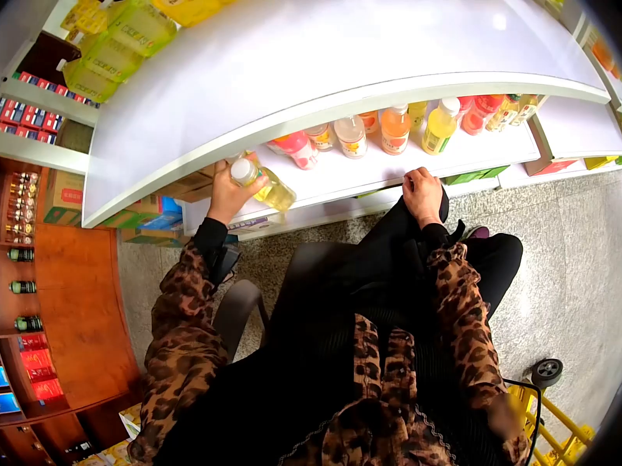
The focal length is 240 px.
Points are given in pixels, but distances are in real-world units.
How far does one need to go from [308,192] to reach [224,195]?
9.11 inches

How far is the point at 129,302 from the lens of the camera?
144.9 cm

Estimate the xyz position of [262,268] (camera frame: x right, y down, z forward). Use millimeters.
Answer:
(-223, 166, 1096)

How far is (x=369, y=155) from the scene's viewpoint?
569 millimetres

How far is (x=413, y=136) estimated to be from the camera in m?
0.54

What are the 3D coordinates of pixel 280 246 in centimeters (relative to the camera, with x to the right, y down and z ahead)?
(-13.8, 6.1, 108.0)

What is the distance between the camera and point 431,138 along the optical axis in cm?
45.5

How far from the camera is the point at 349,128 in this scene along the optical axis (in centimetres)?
44.3

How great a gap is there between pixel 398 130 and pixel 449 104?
128mm

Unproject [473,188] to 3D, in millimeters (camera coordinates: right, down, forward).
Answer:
(709, -189, 852)

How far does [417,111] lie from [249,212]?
0.50m

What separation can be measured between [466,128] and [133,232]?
1.25m

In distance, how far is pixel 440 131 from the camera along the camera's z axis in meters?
0.42

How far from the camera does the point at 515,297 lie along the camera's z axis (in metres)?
0.79

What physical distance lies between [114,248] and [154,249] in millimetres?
510

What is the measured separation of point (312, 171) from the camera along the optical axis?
0.58m

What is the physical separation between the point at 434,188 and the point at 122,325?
2.23 m

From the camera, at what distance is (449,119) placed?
379 millimetres
